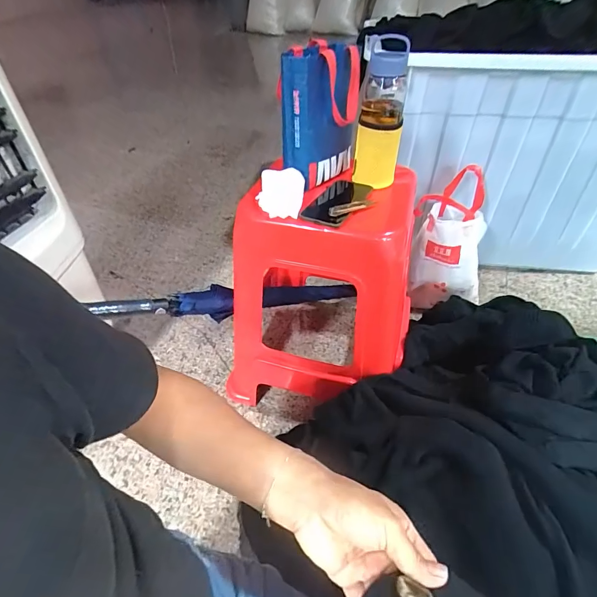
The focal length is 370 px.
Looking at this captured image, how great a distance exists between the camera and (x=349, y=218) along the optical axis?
59.8cm

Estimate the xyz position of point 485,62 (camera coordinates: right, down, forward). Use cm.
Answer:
(41.8, -52.7, 81.5)

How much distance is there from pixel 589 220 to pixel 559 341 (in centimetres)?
61.7

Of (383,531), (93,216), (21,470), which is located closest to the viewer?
(21,470)

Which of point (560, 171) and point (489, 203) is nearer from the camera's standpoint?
point (560, 171)

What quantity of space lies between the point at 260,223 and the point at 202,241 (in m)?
0.823

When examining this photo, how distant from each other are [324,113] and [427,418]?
0.554m

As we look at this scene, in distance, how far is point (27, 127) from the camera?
2.138 ft

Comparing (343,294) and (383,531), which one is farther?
(343,294)

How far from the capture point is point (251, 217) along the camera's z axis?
0.625 meters

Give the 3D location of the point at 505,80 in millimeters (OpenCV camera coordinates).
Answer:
(475, -500, 838)

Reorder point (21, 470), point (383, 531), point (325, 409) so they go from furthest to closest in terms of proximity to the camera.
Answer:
point (325, 409), point (383, 531), point (21, 470)

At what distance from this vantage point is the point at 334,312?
3.670 feet

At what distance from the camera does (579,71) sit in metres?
0.813

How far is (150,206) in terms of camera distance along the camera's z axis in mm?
1543

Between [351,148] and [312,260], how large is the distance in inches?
9.59

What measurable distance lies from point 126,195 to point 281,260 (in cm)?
119.5

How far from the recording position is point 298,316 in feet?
3.637

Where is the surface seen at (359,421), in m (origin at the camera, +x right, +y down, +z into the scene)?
(0.110, 0.223, 0.661)

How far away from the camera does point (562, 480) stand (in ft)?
1.737

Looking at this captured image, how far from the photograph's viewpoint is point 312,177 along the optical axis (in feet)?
2.212

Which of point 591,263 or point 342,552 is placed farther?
point 591,263

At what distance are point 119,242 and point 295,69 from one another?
104.3 cm
